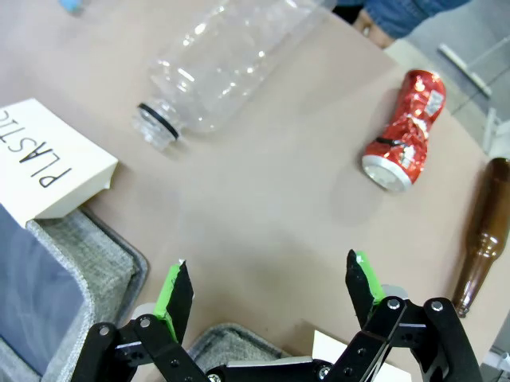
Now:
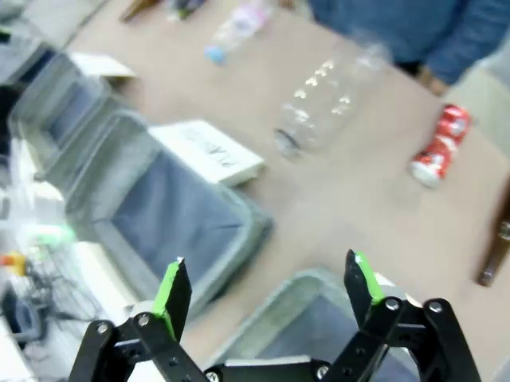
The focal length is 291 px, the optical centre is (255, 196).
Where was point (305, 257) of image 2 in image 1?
[202, 313]
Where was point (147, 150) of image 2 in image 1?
out of view
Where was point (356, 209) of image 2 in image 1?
[278, 232]
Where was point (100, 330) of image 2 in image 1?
on the gripper
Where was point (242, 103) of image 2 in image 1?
[95, 64]
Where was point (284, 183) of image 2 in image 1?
[157, 194]
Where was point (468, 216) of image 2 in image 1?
[437, 228]
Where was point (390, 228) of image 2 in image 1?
[332, 257]
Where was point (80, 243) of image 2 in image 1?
out of view
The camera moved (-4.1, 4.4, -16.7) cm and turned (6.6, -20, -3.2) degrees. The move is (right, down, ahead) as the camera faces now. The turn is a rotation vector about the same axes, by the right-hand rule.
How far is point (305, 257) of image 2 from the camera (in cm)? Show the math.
In image 1: (202, 313)
Lens distortion: too large to triangulate
Estimated depth ≈ 39.6 cm
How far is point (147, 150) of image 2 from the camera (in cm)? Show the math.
In image 1: out of view, so can't triangulate
Estimated depth ≈ 47.6 cm
